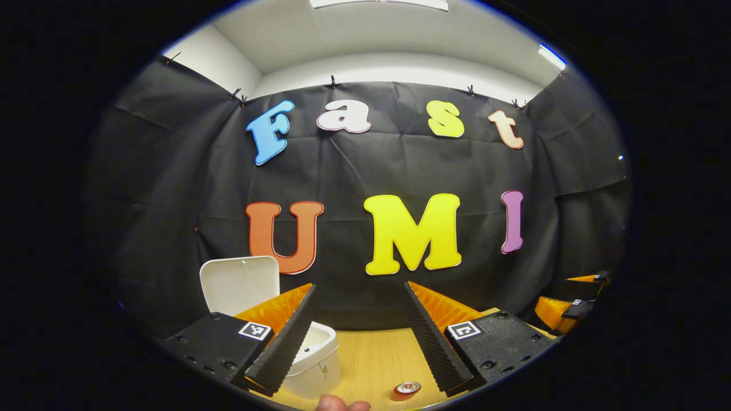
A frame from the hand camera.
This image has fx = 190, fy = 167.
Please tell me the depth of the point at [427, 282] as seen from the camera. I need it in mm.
564 mm
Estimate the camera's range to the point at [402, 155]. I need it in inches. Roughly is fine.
26 in
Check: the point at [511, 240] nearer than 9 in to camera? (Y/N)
N
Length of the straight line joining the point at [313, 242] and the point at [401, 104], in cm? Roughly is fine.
80 cm
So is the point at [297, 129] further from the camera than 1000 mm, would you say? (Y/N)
N
